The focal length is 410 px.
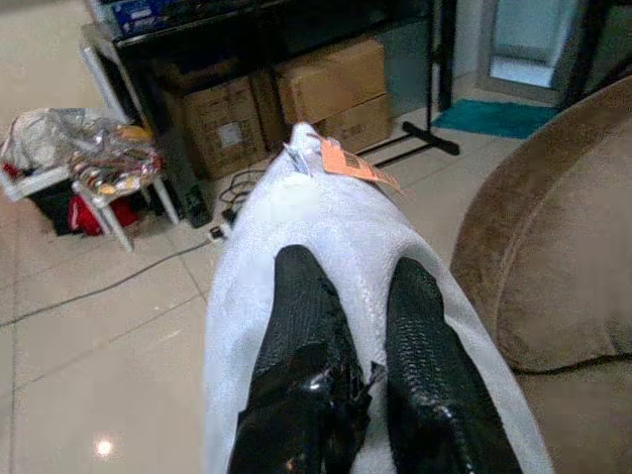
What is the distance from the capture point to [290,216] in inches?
4.76

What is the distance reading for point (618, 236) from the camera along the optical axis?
1.327 feet

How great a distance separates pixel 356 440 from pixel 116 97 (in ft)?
5.635

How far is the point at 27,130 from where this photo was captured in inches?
58.54

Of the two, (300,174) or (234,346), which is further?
(300,174)

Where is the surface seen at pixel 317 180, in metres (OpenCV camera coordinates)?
(0.001, -0.021, 0.151)

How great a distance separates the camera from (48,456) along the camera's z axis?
94.5cm

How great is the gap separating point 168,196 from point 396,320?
5.060 feet

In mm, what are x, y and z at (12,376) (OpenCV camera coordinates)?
(-829, 382, 1136)

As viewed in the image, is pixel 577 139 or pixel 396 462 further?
pixel 577 139

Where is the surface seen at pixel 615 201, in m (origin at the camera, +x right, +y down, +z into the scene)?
(0.294, -0.035, 0.400)

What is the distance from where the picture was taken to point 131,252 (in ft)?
4.831

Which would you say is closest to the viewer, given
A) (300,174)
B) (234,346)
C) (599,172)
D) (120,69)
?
(234,346)

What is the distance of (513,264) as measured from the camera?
1.377 feet

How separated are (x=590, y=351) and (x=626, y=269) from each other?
0.099m

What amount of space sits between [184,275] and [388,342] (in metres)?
1.340

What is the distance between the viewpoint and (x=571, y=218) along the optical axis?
405 millimetres

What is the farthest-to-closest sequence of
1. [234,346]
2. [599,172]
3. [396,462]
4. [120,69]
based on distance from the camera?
[120,69]
[599,172]
[234,346]
[396,462]

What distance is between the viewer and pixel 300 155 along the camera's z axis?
0.580 ft

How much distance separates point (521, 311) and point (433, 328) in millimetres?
418

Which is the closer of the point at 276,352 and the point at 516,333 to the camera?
the point at 276,352

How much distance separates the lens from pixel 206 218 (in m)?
1.527

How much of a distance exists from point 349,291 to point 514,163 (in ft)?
1.472
